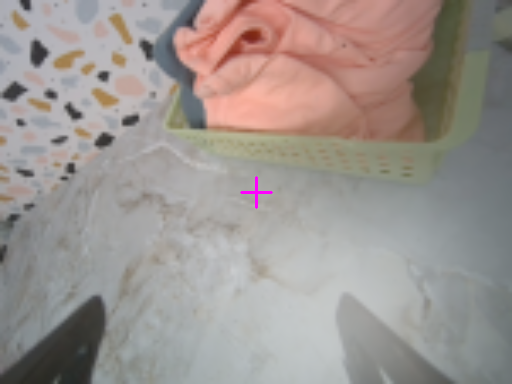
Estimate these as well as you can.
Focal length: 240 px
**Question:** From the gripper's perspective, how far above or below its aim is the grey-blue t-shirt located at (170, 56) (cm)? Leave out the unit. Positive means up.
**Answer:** +7.9

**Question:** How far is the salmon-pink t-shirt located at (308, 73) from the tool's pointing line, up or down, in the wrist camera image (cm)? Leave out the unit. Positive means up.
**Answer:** +6.8

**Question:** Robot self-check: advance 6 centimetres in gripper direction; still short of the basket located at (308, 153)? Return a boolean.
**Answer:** True

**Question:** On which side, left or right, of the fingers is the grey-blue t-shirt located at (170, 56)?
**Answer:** left

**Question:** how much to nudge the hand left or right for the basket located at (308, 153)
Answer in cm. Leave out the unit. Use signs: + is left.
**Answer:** -8.4

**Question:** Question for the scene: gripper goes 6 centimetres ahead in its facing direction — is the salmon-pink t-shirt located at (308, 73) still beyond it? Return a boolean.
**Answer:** True

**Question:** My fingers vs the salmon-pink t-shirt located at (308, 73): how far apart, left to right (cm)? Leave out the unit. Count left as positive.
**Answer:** -7.6

